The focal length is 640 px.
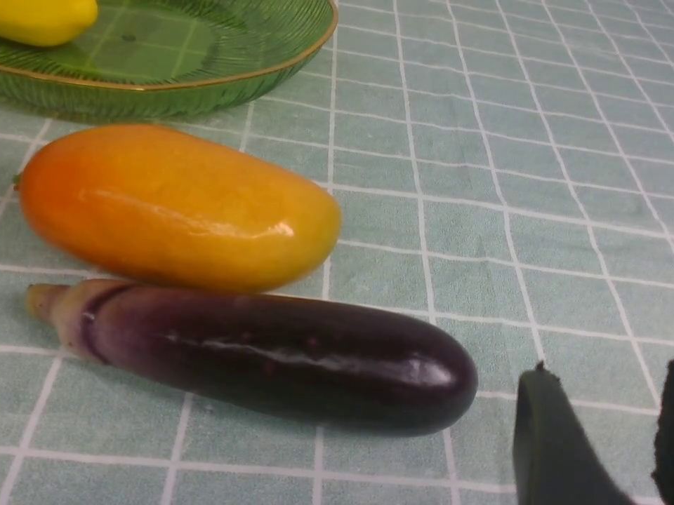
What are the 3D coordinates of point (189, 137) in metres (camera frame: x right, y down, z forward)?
(-0.059, -0.046, 0.260)

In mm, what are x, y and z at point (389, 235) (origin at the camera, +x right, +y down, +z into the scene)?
(26, -8, 311)

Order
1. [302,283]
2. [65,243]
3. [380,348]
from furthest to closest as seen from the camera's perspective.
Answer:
[302,283] → [65,243] → [380,348]

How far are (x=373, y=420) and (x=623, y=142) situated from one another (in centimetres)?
30.0

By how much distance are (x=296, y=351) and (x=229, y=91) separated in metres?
0.179

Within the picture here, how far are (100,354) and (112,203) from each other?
5.3cm

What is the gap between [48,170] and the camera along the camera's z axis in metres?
0.236

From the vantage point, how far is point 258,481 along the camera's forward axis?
0.210m

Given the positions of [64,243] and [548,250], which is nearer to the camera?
[64,243]

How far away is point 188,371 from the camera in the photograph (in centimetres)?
20.4

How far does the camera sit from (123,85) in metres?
0.304

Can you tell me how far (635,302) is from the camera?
0.989ft

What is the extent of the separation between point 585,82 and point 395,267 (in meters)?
0.270

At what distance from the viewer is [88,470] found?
0.206m

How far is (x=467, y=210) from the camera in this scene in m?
0.335

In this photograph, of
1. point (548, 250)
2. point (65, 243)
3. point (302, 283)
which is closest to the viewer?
point (65, 243)

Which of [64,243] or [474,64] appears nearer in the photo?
[64,243]

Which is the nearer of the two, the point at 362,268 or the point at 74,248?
the point at 74,248

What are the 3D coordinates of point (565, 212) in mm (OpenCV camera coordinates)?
(126, -22, 347)

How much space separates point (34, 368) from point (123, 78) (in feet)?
0.660

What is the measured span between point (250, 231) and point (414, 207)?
0.122 meters

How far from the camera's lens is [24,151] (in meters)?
0.314

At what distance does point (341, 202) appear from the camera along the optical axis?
32.4 cm
